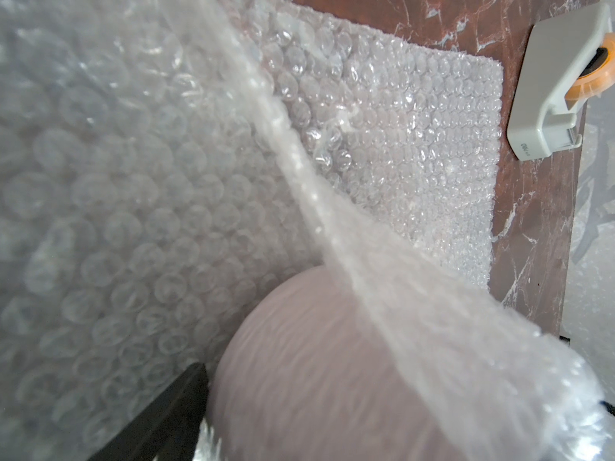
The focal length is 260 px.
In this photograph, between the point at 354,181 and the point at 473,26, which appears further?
the point at 473,26

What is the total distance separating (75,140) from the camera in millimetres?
74

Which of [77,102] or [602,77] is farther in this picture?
[602,77]

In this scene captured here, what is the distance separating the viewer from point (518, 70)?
0.236 m

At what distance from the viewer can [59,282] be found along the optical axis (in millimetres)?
76

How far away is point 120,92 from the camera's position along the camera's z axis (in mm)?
78

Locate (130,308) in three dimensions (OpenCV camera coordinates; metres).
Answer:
(-0.058, 0.024, 0.086)

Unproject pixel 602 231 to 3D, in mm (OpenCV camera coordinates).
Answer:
(529, 2, 446)

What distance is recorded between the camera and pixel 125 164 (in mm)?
81

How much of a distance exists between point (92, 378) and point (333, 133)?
125mm

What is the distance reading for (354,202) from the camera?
0.135m

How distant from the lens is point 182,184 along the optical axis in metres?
0.091

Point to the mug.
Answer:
(306, 379)

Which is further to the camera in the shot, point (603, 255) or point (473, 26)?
point (603, 255)

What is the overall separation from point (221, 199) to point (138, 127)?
33 millimetres

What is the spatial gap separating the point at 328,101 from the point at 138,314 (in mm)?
110

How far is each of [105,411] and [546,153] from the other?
13.80 inches

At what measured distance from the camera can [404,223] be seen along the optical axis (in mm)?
161
